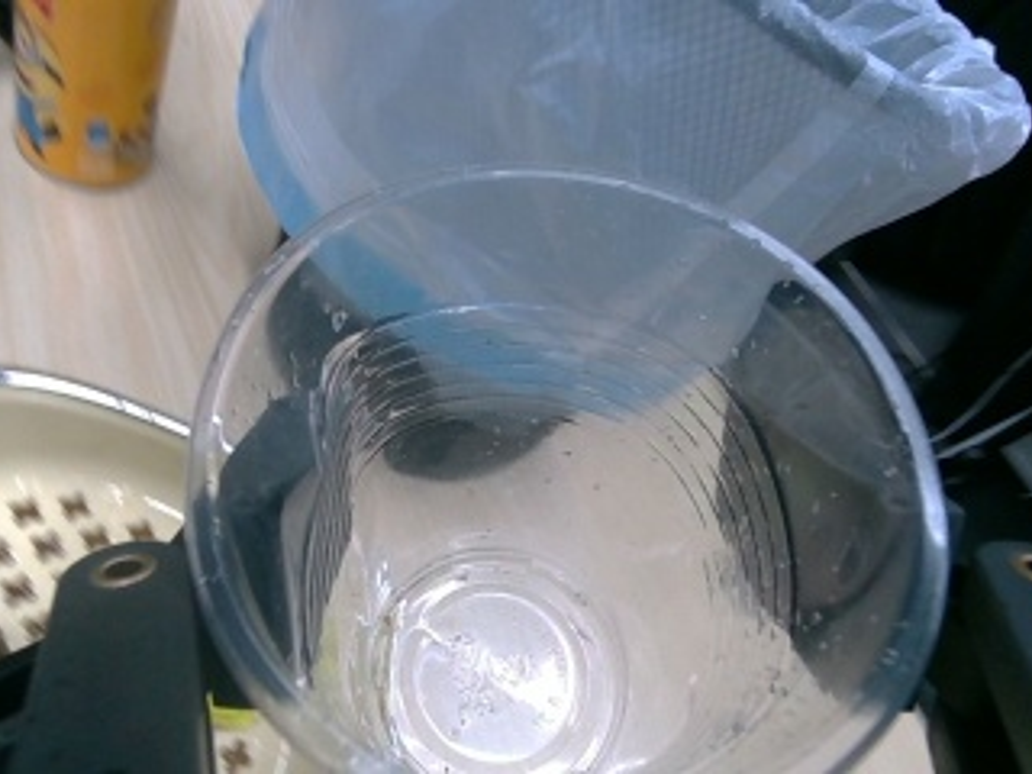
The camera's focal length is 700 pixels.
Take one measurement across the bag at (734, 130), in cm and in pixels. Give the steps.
Physical span ≈ 25.0 cm
Endpoints: (240, 130), (1030, 130)
Span in the image = 1030 − 240 = 790 px
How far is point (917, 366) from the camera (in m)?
2.088
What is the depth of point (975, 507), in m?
1.112
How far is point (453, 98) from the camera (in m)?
0.197
